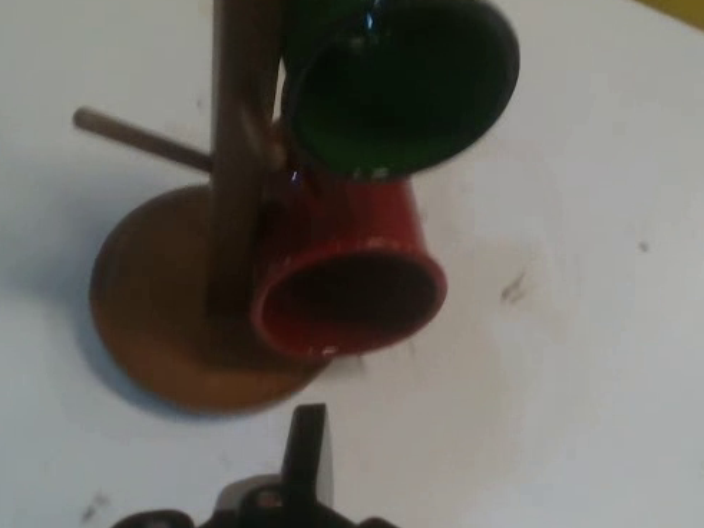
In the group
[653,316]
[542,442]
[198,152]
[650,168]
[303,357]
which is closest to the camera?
[198,152]

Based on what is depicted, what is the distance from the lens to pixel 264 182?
15.74 inches

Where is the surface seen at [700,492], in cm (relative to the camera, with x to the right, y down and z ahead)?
(20.1, 13.3, 50.2)

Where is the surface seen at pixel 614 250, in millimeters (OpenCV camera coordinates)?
(175, -9, 580)

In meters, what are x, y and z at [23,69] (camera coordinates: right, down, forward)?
(-0.217, -0.129, 0.583)

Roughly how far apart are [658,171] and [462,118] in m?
0.325

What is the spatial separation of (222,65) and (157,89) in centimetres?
28.3

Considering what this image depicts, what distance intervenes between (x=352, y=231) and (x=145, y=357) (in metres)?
0.153

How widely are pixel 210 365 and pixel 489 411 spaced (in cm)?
16.5

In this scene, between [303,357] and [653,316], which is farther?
[653,316]

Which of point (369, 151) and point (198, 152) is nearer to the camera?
point (369, 151)

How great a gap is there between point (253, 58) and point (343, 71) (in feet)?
0.168

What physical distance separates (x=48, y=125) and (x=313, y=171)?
23.6cm

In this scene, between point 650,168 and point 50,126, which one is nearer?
point 50,126

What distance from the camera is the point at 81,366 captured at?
1.592ft

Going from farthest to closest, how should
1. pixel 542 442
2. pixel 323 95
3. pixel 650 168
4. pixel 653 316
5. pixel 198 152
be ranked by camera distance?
pixel 650 168 → pixel 653 316 → pixel 542 442 → pixel 198 152 → pixel 323 95

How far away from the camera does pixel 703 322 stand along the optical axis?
0.562m

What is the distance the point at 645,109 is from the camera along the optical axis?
25.60 inches

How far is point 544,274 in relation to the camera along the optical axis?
0.562m

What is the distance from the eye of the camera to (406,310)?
0.465 metres

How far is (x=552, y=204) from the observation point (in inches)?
23.30

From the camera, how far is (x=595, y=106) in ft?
2.113

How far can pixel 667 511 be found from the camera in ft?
1.617
